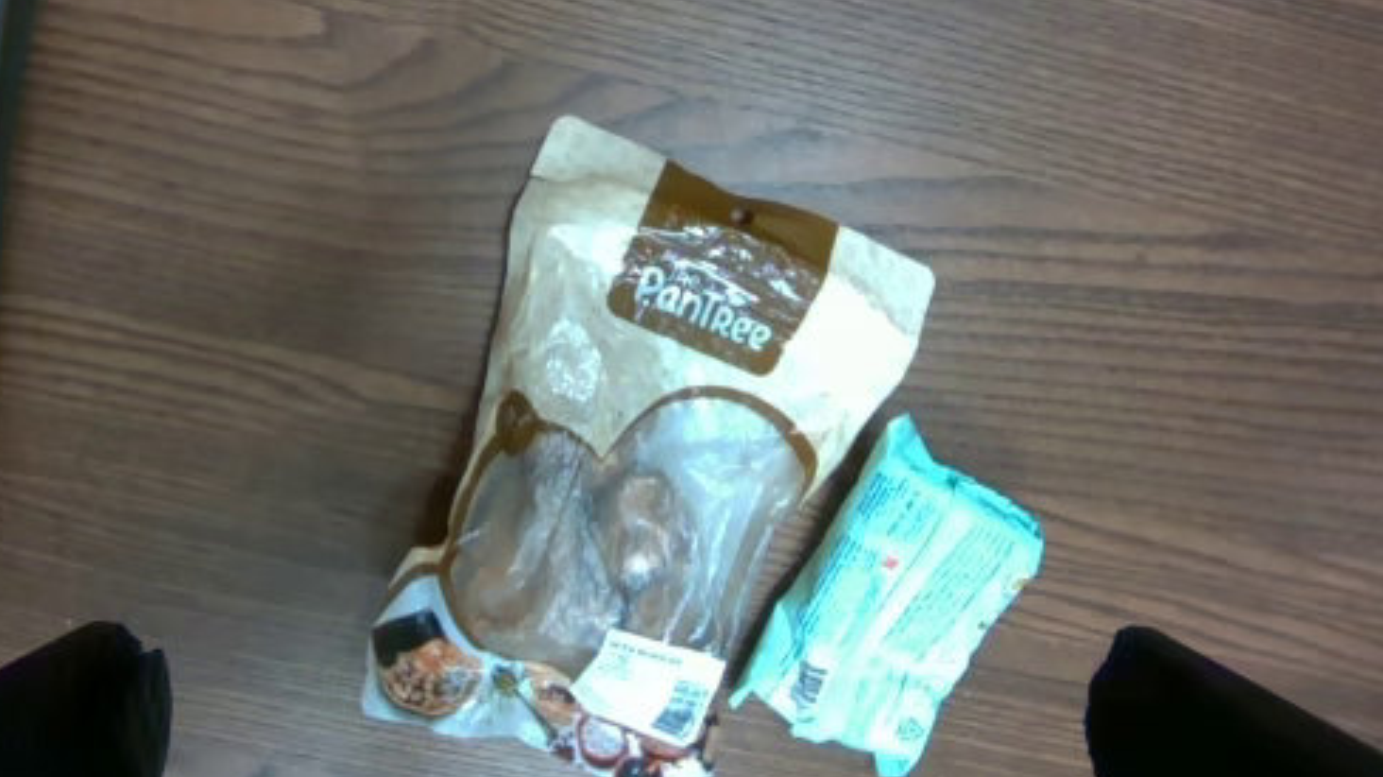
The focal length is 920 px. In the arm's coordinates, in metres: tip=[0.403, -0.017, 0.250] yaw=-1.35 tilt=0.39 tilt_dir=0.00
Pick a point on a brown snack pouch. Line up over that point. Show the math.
Brown snack pouch: at (709, 319)
Where the gripper would land: (534, 398)
Offset right in the picture ≈ 0.064 m
Offset up in the picture ≈ 0.028 m
Picture right, in the arm's axes = (cos(yaw), sin(yaw)) = (cos(-1.35), sin(-1.35)) = (0.219, -0.976)
Picture up, in the arm's axes = (-sin(yaw), cos(yaw)) = (0.976, 0.219)
Move = offset right · picture right + offset up · picture up = 0.064 · (0.219, -0.976) + 0.028 · (0.976, 0.219) = (0.041, -0.056) m
Goal = tip + move = (0.403, -0.017) + (0.041, -0.056) = (0.444, -0.073) m
Length of the move = √(0.041² + (-0.056)²) = 0.069 m
Already lined up (within 0.02 m)? 0.069 ≥ 0.02, so no
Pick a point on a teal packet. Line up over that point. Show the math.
Teal packet: at (916, 574)
Where the gripper would land: (534, 398)
Offset right in the picture ≈ 0.141 m
Offset up in the picture ≈ -0.065 m
Picture right, in the arm's axes = (cos(yaw), sin(yaw)) = (cos(-1.35), sin(-1.35)) = (0.219, -0.976)
Picture up, in the arm's axes = (-sin(yaw), cos(yaw)) = (0.976, 0.219)
Move = offset right · picture right + offset up · picture up = 0.141 · (0.219, -0.976) + (-0.065) · (0.976, 0.219) = (-0.033, -0.152) m
Goal = tip + move = (0.403, -0.017) + (-0.033, -0.152) = (0.370, -0.169) m
Length of the move = √((-0.033)² + (-0.152)²) = 0.156 m
Already lined up (within 0.02 m)? 0.156 ≥ 0.02, so no
